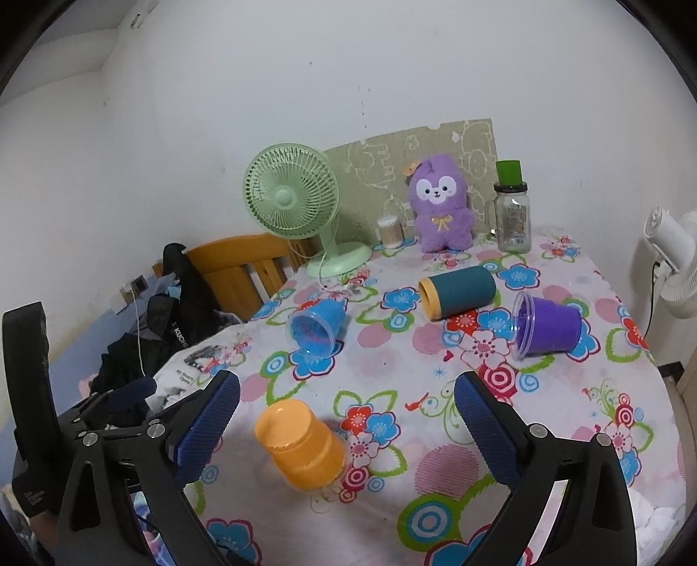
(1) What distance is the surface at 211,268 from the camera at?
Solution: 981 millimeters.
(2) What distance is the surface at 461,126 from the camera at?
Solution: 481 millimeters.
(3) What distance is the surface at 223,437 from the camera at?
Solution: 292 millimeters.
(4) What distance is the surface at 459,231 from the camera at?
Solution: 524 millimeters.
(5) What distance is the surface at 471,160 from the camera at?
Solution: 519 millimeters.
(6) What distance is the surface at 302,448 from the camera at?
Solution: 185 millimeters.
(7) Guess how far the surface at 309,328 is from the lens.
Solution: 422 millimeters.
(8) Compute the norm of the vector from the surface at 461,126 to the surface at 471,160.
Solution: 87 millimeters.
